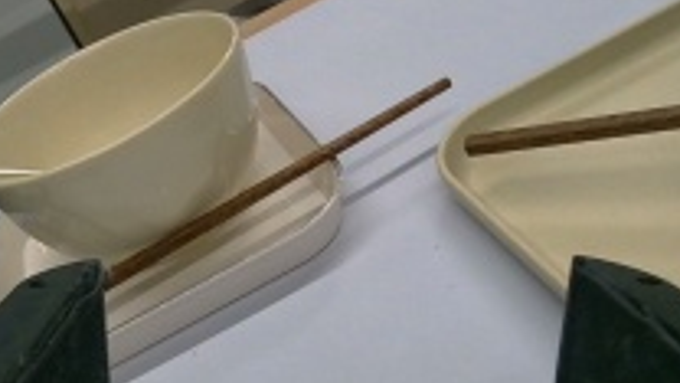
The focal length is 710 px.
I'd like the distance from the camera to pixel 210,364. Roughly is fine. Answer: 23 centimetres, roughly.
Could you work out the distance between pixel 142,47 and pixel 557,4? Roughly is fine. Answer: About 19 centimetres.
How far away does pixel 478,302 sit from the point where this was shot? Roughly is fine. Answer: Looks like 22 centimetres.
